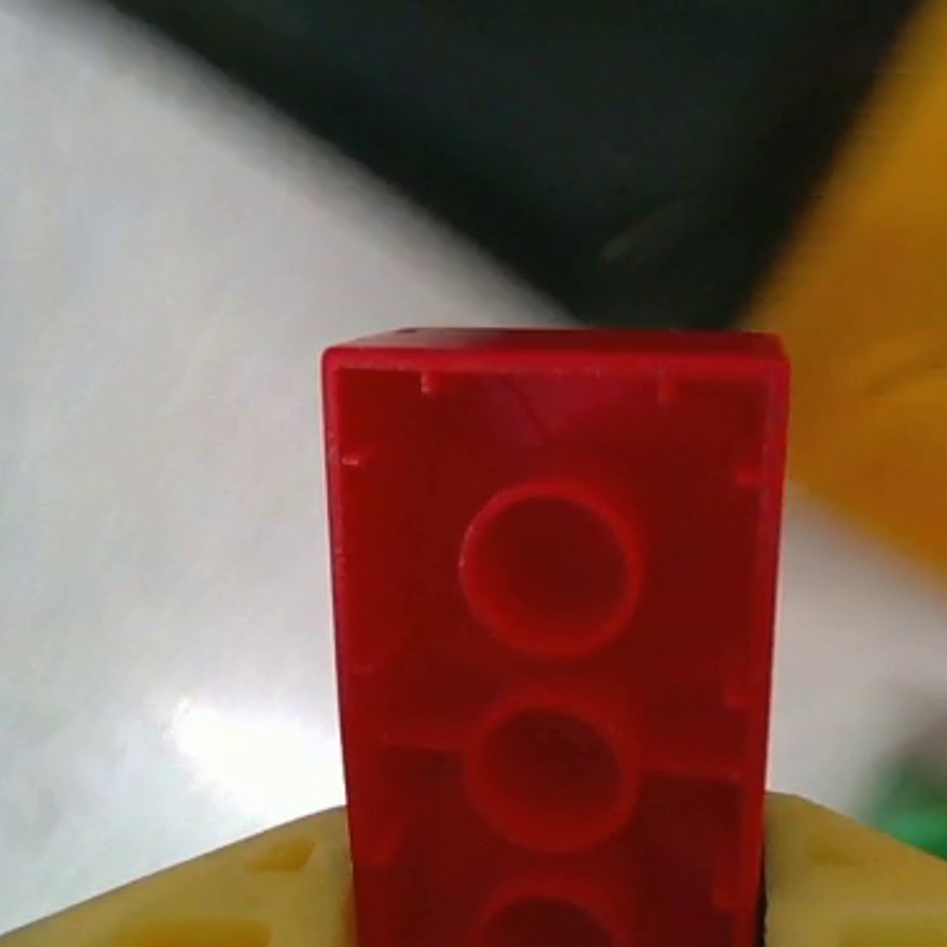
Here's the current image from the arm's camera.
**Is the red lego seen at [557, 498] inside 20 mm of the manipulator's finger tips? (Y/N)**
N.

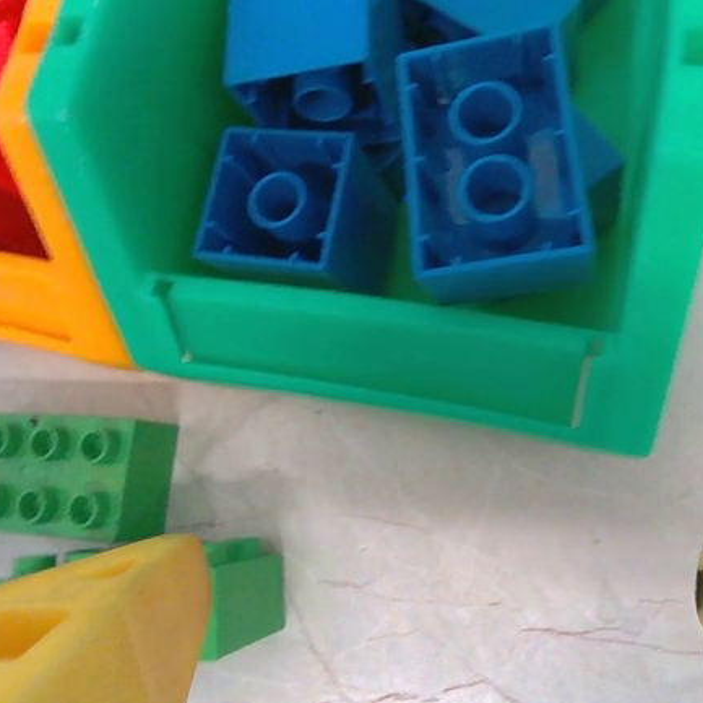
**Is the eight-stud green brick seen at [72, 478] inside 300 mm of the manipulator's finger tips? (Y/N)**
Y.

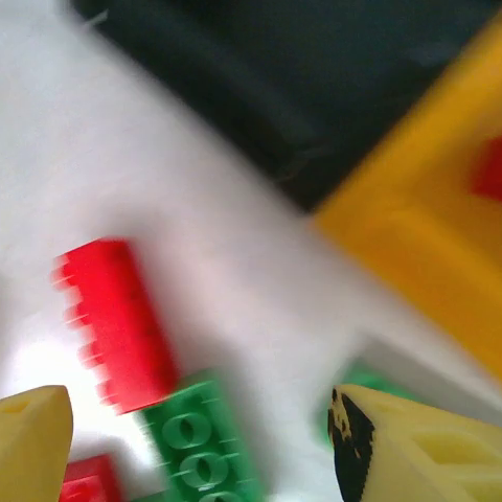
**Is the green lego seen at [208, 465] inside 200 mm of the manipulator's finger tips? (Y/N)**
Y.

